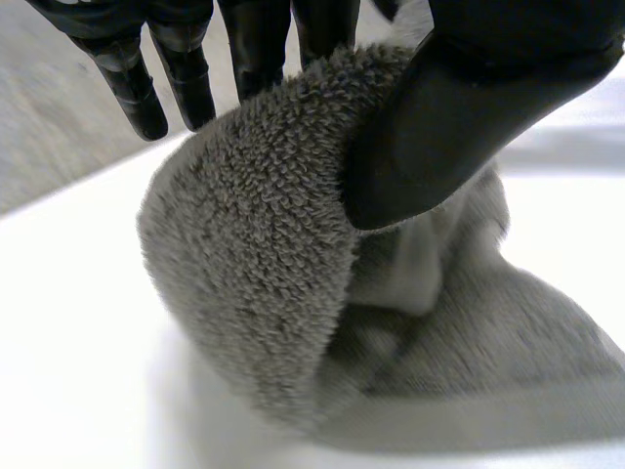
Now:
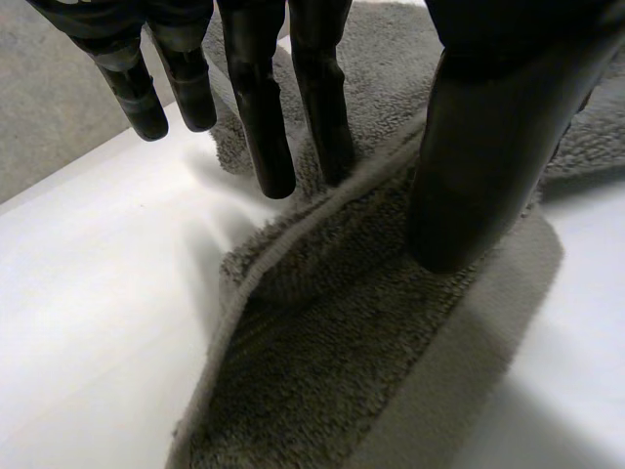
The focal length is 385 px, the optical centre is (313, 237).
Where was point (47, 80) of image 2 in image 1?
out of view
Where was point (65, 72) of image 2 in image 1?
out of view
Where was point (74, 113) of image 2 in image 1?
out of view
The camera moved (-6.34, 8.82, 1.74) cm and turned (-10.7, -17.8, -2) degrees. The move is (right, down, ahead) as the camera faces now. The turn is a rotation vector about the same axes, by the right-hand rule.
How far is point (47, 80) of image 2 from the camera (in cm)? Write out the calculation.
Same point in image 1: out of view, so can't triangulate
Depth by eye ~ 54.4 cm
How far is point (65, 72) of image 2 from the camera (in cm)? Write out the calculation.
Same point in image 1: out of view, so can't triangulate
Depth by eye ~ 55.0 cm
